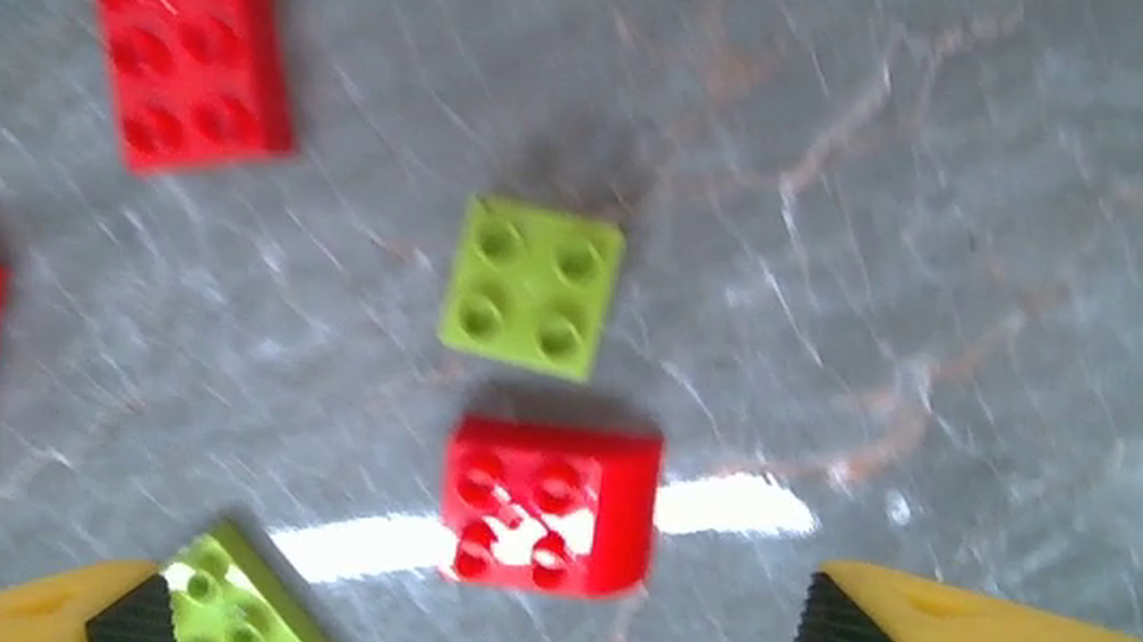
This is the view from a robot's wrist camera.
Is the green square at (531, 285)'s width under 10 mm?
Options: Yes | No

No

